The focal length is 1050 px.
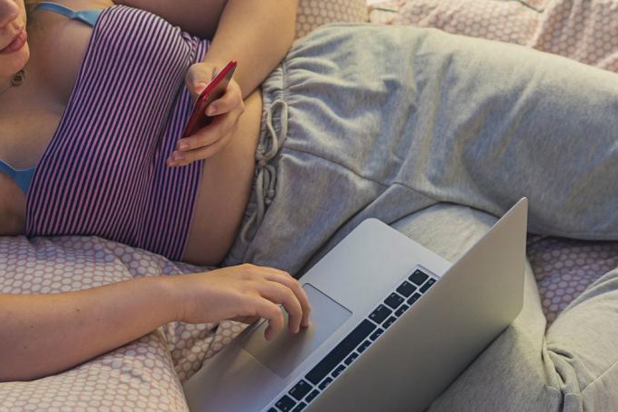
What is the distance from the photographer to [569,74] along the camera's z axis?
4.18 ft

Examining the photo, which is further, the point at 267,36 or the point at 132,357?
the point at 267,36

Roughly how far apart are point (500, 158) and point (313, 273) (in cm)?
27

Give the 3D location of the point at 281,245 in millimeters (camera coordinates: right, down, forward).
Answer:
(-33, 47, 1256)

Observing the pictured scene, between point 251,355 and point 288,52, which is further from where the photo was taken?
point 288,52

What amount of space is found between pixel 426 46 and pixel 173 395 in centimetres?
57

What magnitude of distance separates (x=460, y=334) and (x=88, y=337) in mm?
366

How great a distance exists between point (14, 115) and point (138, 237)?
0.66 ft

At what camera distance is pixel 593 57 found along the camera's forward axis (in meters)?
1.49

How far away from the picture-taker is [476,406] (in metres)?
1.05

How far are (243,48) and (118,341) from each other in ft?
1.43

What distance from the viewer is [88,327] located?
1039 millimetres

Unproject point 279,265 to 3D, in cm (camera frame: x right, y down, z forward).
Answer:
(-4, 7, 126)

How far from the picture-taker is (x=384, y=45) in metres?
1.35

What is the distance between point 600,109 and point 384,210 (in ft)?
0.92

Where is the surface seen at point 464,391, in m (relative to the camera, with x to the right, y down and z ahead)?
(0.16, 0.19, 1.07)

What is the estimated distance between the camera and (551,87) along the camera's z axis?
126 cm

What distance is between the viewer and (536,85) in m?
1.26

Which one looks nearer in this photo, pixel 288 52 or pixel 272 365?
pixel 272 365

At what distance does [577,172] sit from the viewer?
124 cm

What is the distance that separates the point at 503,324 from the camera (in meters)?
1.10
